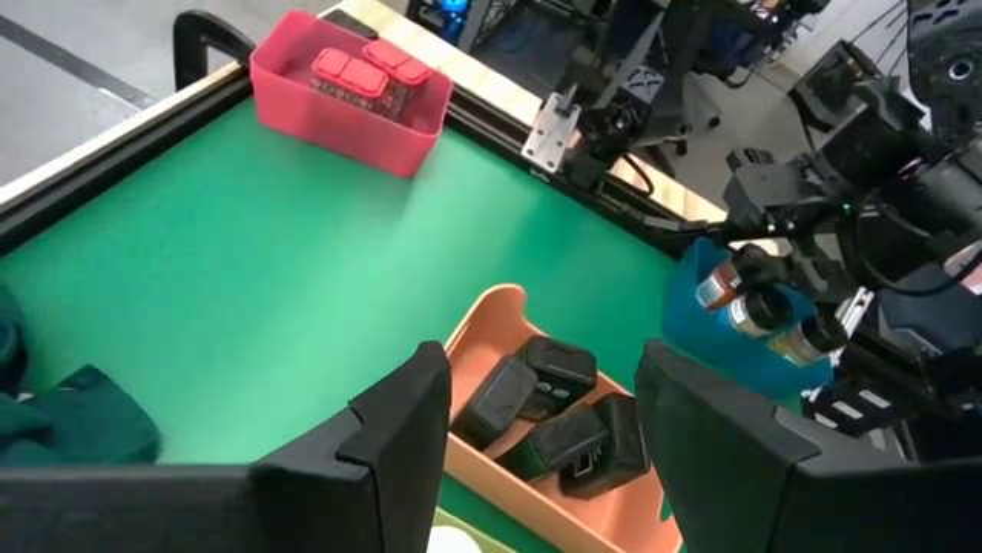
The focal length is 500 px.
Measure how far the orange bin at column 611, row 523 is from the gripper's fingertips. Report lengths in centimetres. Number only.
35.3

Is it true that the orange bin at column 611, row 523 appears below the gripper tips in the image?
yes

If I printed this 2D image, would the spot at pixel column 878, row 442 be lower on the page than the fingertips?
yes

